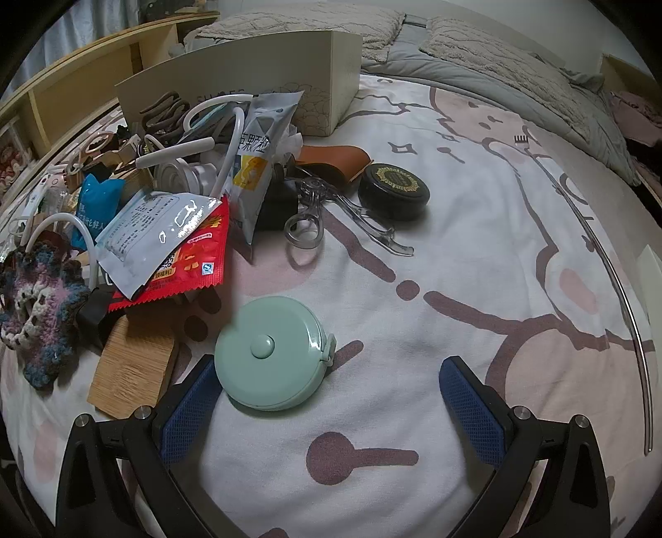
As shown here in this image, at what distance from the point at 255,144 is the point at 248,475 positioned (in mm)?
151

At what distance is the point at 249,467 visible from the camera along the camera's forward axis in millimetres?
73

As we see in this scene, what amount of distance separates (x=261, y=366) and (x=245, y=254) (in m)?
0.069

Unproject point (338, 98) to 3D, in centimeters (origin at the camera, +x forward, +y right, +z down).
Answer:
(22.4, 0.6, -20.2)

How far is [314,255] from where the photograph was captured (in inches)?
5.48

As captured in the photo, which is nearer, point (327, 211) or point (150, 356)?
point (150, 356)

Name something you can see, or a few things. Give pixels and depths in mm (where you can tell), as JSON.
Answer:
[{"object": "red snack packet", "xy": [194, 256], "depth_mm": 100}, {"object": "cream box", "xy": [248, 78], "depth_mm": 181}, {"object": "crocheted coaster", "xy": [37, 298]}, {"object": "mint green round tape measure", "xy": [271, 351], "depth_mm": 95}, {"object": "black round tin", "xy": [393, 190], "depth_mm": 149}, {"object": "wooden block", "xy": [132, 368], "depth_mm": 88}]

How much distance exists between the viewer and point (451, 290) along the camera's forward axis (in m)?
0.130

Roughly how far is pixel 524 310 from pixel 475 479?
100 mm

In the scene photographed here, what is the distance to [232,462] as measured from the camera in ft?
0.241

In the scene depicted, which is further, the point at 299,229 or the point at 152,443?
the point at 299,229

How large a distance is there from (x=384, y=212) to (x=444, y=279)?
57 millimetres

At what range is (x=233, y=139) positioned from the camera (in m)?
0.118

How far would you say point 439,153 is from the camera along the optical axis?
0.744 ft

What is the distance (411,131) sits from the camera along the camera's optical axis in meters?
0.256

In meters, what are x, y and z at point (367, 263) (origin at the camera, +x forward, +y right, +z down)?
(0.139, 0.019, -0.011)

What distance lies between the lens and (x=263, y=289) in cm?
12.6
